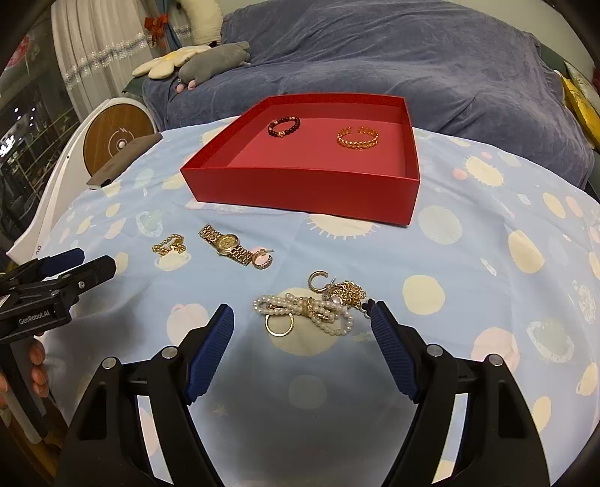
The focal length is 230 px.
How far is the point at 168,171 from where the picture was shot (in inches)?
12.91

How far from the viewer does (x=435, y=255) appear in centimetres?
16.9

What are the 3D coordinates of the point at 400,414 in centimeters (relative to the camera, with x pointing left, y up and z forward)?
(-6.1, -10.4, 10.2)

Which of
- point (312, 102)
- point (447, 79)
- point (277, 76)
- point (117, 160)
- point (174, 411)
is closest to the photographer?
point (174, 411)

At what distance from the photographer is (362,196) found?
7.07 inches

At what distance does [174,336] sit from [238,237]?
0.11 m

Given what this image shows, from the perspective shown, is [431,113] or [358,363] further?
[431,113]

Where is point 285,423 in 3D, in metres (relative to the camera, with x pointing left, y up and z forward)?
(0.009, -0.111, 0.109)

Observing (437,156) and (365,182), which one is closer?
(365,182)

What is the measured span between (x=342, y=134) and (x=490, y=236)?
23.9 cm

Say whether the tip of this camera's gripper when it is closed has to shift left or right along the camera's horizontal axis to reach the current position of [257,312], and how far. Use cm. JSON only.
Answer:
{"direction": "left", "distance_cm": 3.3}

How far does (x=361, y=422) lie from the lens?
0.10m

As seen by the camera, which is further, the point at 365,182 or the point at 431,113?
the point at 431,113

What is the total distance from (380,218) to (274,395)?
16.1 cm

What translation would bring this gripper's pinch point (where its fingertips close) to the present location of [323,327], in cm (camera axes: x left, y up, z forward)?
(-1.5, -2.0, 1.7)

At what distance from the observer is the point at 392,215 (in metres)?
0.18

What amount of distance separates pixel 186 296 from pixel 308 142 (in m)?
0.26

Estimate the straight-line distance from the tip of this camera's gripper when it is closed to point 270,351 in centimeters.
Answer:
4.3

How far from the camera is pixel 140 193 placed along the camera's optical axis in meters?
0.30

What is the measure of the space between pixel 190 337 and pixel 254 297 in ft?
0.30

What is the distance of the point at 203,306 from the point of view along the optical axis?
0.554ft

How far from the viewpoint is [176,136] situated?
17.18 inches

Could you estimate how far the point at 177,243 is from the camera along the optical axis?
21.7 centimetres

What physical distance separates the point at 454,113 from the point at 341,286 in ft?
2.47

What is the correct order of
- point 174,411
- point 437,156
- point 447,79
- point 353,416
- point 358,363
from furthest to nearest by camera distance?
point 447,79
point 437,156
point 358,363
point 353,416
point 174,411

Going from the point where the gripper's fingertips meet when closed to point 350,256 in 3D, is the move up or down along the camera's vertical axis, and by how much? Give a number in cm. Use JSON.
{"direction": "up", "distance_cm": 2.6}

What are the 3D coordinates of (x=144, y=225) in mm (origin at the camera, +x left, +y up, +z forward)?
(199, 23, 247)
